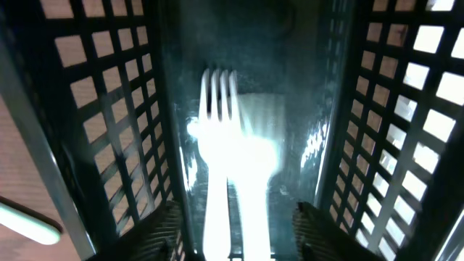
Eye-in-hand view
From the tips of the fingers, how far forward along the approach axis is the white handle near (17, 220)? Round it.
0.07 m
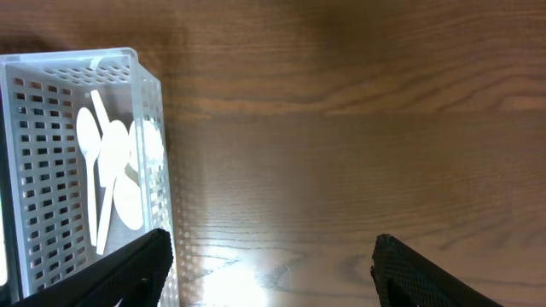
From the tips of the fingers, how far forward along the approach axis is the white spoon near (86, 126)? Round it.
0.23 m
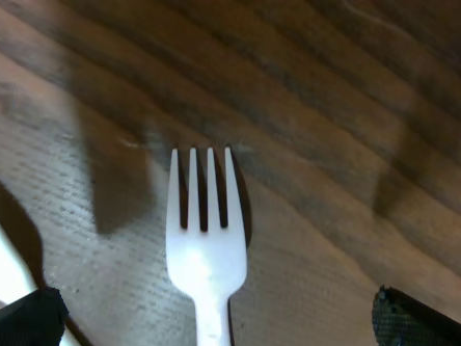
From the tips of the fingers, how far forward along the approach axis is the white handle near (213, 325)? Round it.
0.02 m
